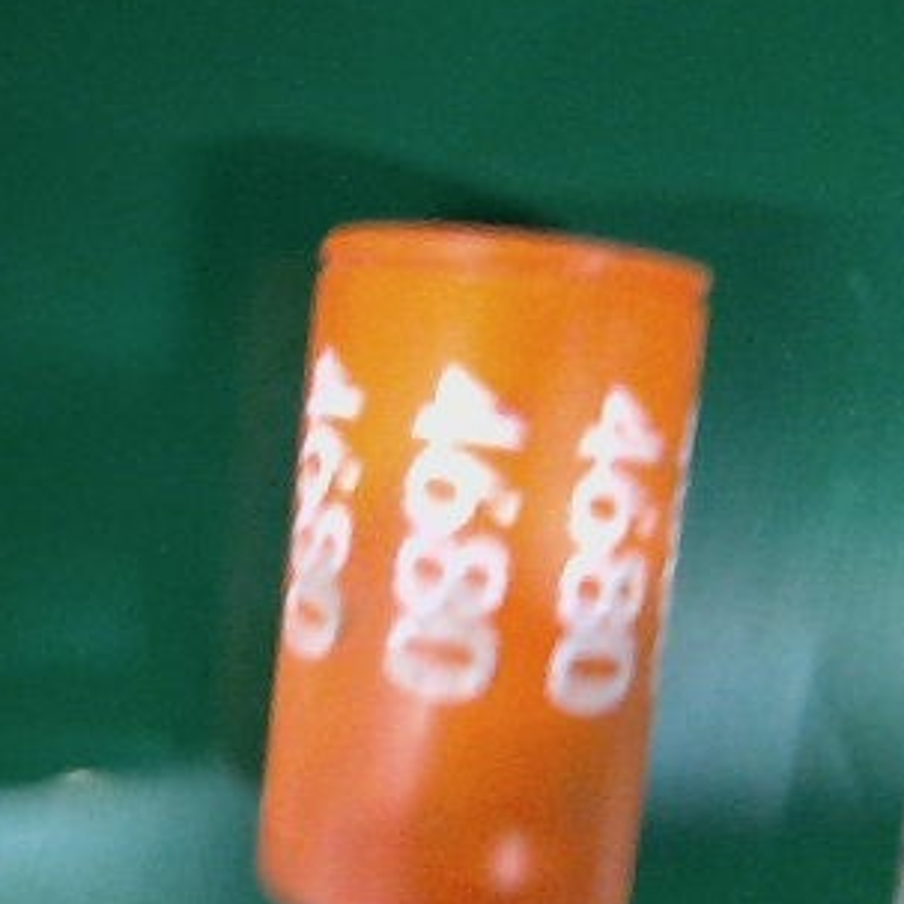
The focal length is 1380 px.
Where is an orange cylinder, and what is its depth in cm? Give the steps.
Pixel: (505, 374)
Opposite edges: (287, 575), (660, 618)
Apparent size = √((660 − 287)² + (618 − 575)²) = 375 px
Real size ≈ 4.4 cm
Depth = focal length × real size / apparent size = 1380 × 4.4 / 375 = 16.2 cm
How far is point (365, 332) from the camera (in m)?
0.16
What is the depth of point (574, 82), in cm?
18.2
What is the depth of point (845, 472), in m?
0.19
